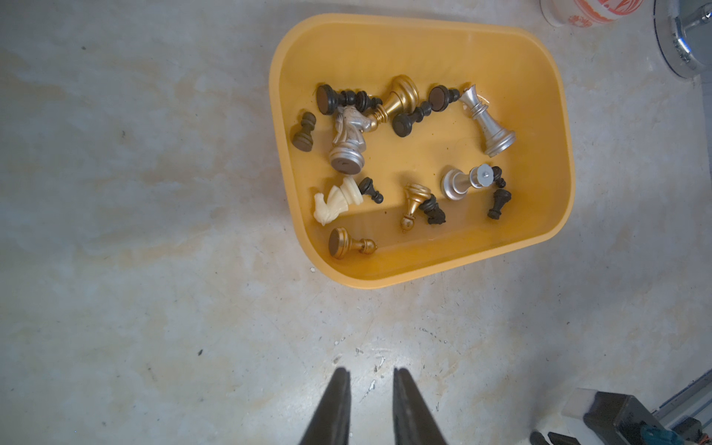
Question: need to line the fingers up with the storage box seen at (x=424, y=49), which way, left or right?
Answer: right

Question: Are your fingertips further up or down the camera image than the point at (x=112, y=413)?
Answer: Up

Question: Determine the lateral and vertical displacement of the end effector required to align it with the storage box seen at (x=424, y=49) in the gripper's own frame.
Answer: 4.9 cm right, then 11.9 cm up

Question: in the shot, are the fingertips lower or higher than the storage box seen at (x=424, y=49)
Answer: Lower

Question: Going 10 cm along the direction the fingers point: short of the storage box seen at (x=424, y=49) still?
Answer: Yes

